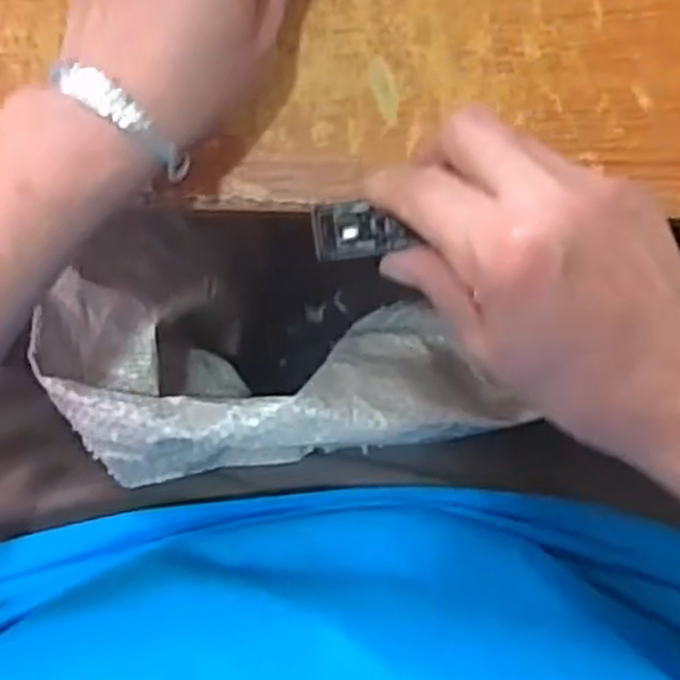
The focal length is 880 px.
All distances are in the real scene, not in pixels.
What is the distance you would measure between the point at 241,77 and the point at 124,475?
21.4 cm

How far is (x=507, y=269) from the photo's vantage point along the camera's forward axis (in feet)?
0.922

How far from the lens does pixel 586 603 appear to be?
1.359 feet

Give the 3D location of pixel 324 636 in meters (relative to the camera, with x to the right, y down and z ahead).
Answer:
(-0.007, 0.094, 0.309)

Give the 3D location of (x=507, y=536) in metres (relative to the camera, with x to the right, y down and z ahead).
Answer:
(0.073, 0.085, 0.427)

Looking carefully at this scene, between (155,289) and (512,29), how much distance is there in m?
0.218

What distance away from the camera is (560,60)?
36.5 centimetres

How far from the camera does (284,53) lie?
0.361 meters

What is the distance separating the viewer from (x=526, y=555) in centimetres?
42.1

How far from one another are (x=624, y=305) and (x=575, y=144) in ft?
0.350

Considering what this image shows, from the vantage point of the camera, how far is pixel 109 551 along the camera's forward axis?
40.3 centimetres

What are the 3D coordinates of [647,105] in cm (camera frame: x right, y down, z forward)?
(12.6, -9.8, 36.7)

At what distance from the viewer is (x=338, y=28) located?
36.2 centimetres

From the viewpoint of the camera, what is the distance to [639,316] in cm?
28.9

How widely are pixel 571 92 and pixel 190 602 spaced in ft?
0.812

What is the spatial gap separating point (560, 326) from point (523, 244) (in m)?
0.028

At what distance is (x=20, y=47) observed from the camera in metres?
0.358
